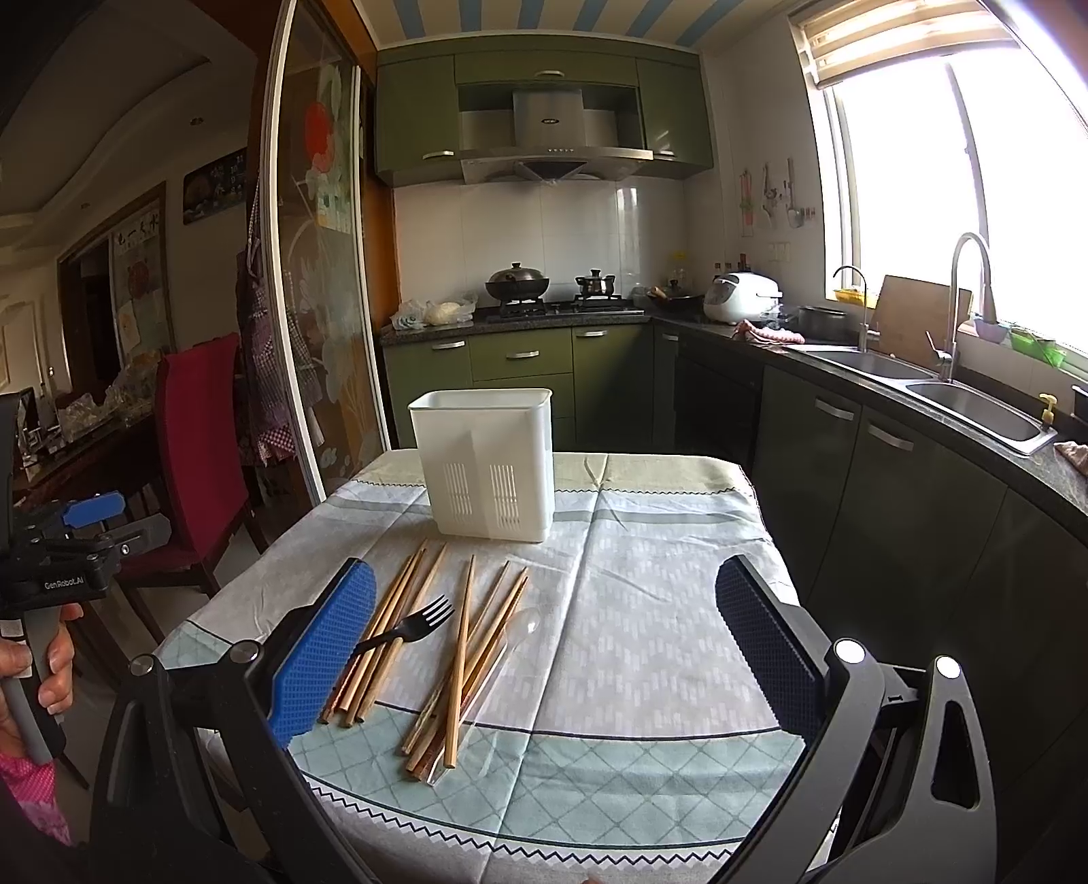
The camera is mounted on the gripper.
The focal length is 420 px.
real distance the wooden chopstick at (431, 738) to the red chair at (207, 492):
1125 mm
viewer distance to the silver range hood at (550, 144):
1686 mm
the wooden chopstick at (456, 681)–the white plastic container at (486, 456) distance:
218 mm
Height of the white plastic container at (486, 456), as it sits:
154 mm
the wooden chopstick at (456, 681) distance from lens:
271 mm
